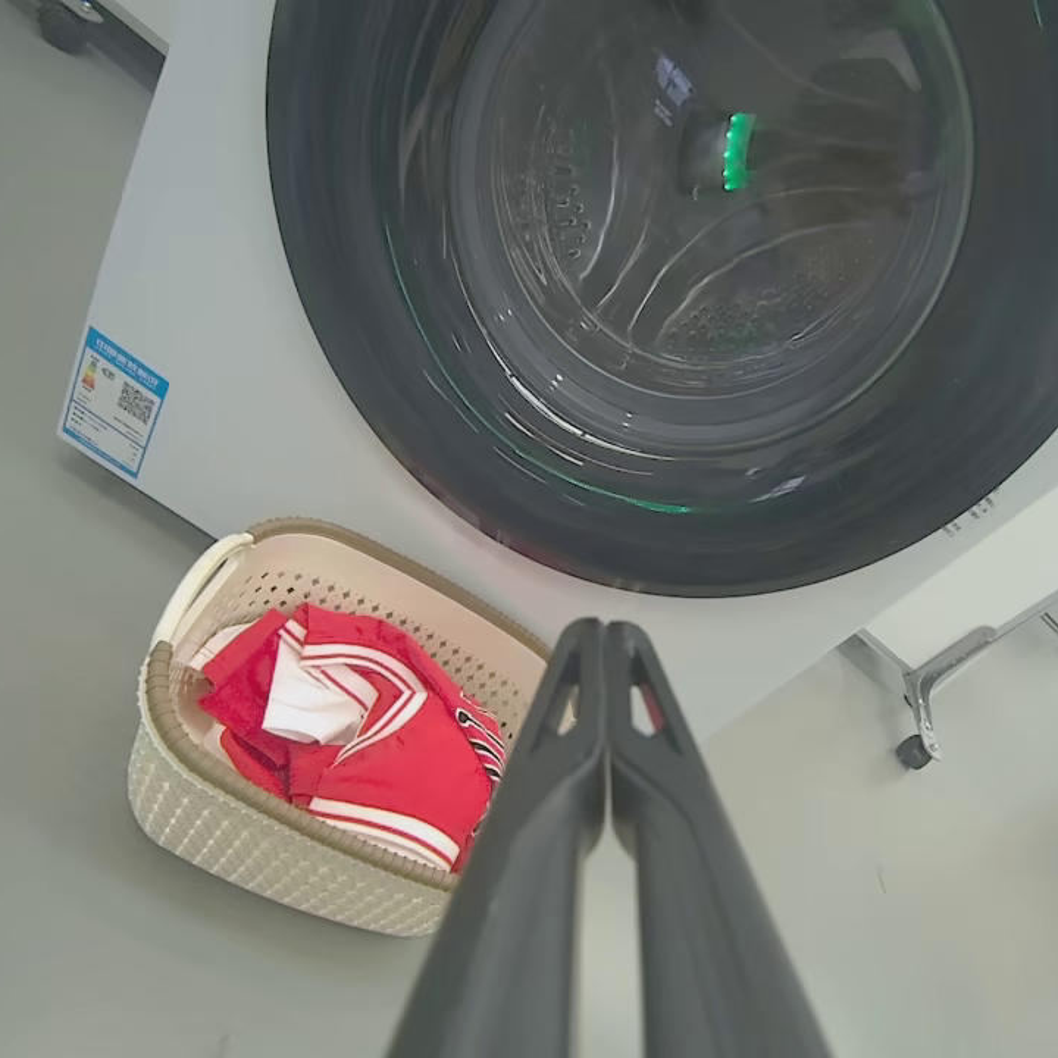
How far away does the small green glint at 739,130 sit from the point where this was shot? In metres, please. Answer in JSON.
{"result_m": 0.427}
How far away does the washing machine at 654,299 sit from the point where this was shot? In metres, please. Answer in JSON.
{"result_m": 0.483}
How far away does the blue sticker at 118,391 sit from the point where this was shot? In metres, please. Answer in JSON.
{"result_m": 0.537}
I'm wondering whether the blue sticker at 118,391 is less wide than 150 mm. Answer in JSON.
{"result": true}
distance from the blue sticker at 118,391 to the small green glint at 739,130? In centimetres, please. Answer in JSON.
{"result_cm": 47.9}
